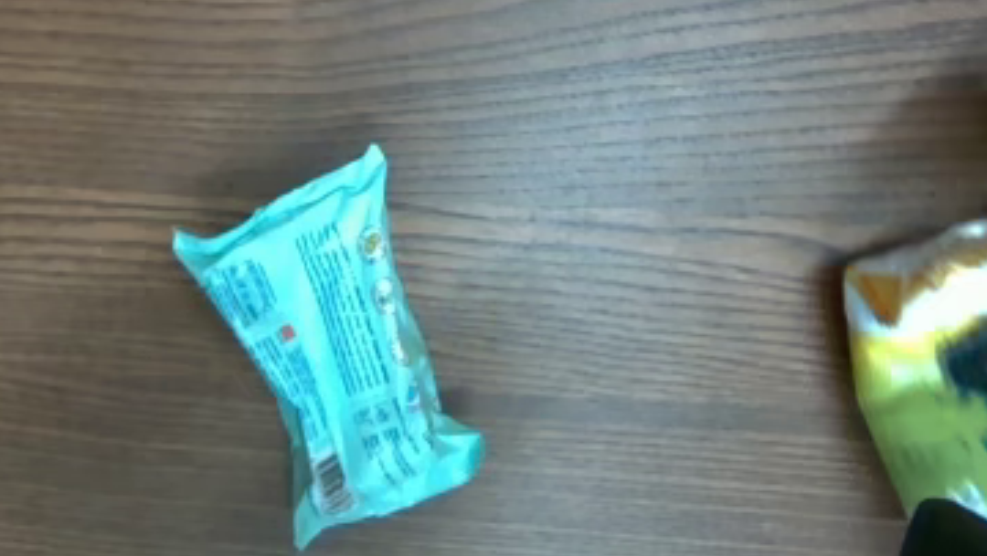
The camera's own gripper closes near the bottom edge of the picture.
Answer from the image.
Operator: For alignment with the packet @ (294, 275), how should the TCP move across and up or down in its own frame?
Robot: 42 millimeters left / 79 millimeters down
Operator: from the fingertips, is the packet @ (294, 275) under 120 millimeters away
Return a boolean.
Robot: False
